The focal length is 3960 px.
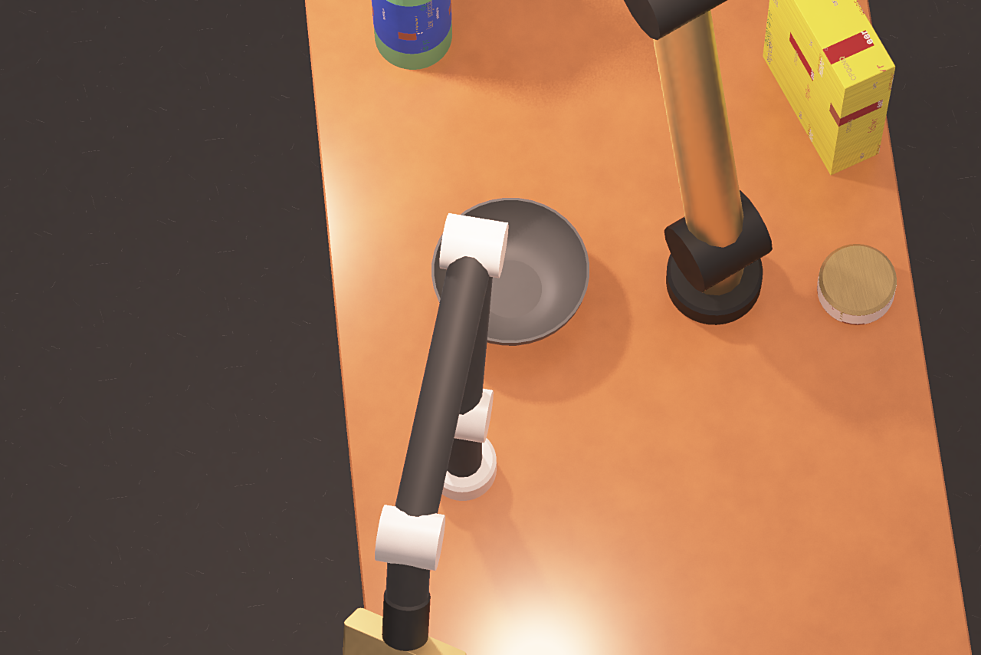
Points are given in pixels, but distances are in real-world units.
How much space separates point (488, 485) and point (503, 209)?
314 mm

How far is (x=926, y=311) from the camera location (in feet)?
17.55

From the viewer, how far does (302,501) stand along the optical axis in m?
5.25

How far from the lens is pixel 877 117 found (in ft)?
14.13

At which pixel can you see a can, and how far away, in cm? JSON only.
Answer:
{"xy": [856, 284], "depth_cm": 430.6}

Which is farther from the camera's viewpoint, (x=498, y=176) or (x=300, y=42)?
(x=300, y=42)

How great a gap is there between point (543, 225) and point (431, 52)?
244 mm

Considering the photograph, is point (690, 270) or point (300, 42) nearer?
point (690, 270)

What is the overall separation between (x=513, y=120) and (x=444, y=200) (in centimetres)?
12.3

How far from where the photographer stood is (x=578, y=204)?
438.4 centimetres

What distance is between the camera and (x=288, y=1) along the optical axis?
553.9 cm

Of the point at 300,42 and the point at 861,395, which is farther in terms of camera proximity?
the point at 300,42

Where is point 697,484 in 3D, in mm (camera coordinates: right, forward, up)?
(223, 4257, -168)

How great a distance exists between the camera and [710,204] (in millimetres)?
4140

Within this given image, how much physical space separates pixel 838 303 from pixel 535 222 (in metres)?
0.34

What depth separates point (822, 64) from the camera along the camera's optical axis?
4.23m

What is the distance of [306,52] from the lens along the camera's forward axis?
18.071ft

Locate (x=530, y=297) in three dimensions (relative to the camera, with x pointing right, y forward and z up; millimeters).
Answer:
(44, 4338, 33)
